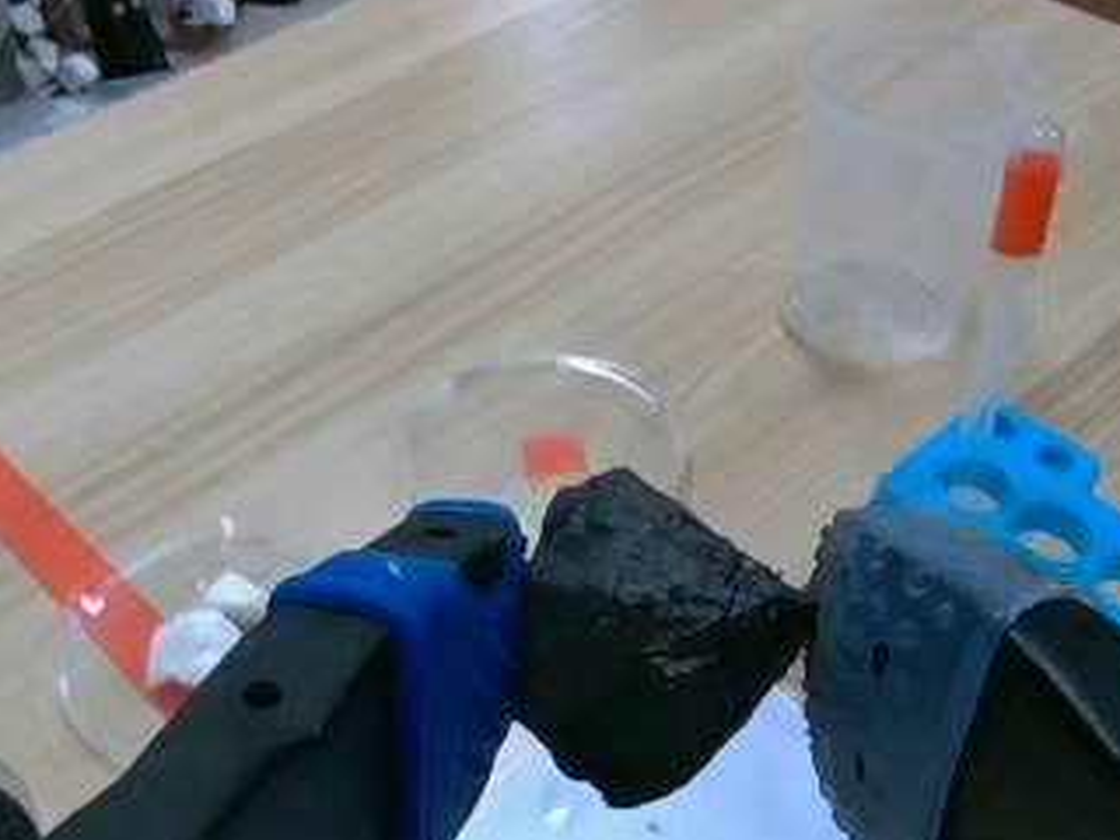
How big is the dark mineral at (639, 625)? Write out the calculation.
Real span ≈ 2.9 cm
Edges: (549, 751), (709, 530)
Apparent span = √((709 − 549)² + (751 − 530)²) = 273 px
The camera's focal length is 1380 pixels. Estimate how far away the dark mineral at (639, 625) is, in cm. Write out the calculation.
Distance from the camera = focal length × real span / apparent span = 1380 × 2.9 / 273 = 14.7 cm
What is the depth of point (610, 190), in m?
0.567
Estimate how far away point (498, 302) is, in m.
0.518
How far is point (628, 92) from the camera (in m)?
0.619
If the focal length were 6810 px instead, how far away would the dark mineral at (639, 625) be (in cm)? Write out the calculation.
Distance from the camera = focal length × real span / apparent span = 6810 × 2.9 / 273 = 72.3 cm
